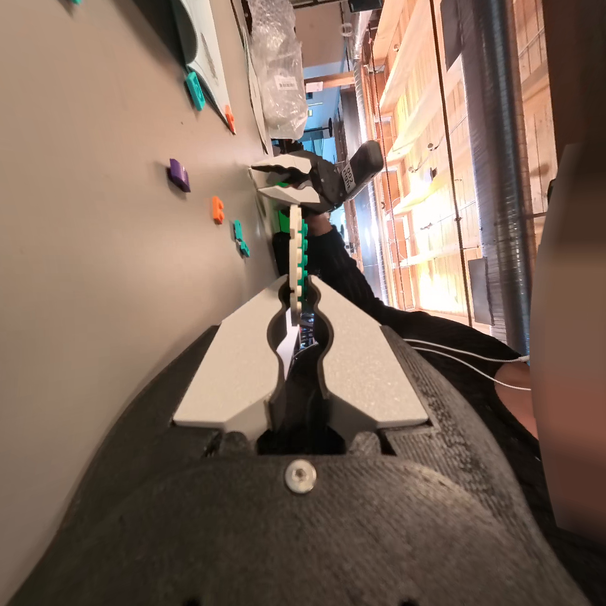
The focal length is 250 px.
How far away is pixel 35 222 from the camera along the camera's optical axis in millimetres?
54

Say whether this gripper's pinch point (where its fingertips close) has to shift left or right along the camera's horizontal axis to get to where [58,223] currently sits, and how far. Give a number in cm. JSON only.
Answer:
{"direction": "left", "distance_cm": 5.7}

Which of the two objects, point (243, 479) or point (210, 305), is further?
point (210, 305)

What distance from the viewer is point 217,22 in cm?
27.1

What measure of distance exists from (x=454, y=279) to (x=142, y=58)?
16.679 ft

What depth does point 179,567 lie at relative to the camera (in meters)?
0.04

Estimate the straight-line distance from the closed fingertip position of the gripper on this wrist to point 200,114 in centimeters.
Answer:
13.3

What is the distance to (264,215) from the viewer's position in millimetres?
413

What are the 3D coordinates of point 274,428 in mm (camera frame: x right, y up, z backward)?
(-9, -37, -76)

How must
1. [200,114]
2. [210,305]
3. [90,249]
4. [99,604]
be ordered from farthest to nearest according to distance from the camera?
[200,114], [210,305], [90,249], [99,604]

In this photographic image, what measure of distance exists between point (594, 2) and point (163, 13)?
3223mm

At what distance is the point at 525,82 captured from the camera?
233.7 centimetres

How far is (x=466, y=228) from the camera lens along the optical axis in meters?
3.78

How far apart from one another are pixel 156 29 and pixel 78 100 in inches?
3.69

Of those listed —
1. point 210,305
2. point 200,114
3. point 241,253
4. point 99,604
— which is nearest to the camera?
point 99,604

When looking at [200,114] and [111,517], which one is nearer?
[111,517]

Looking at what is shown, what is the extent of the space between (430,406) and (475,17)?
364.3 centimetres

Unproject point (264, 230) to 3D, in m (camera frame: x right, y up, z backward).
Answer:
(-0.059, 0.111, -0.390)

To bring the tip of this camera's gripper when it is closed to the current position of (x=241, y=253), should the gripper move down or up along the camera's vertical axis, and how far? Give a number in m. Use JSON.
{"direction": "up", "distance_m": 0.029}

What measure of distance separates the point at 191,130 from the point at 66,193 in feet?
0.38

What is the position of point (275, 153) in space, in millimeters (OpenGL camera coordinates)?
(-184, 1010, -1718)

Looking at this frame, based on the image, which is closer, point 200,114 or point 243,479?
point 243,479

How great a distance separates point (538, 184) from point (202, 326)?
3892mm

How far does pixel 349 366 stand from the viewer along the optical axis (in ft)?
0.26

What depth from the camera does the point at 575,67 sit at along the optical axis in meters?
1.79

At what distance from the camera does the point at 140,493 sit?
1.87 inches

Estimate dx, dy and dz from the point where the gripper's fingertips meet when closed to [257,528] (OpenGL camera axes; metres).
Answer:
(-0.008, -0.054, 0.109)
